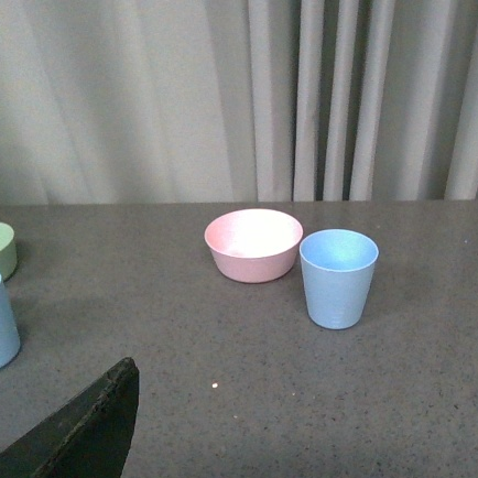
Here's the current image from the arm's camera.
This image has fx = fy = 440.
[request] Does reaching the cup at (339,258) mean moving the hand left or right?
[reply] right
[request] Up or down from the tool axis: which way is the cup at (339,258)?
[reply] down
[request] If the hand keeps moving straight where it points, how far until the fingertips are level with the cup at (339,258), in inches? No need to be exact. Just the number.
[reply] 13
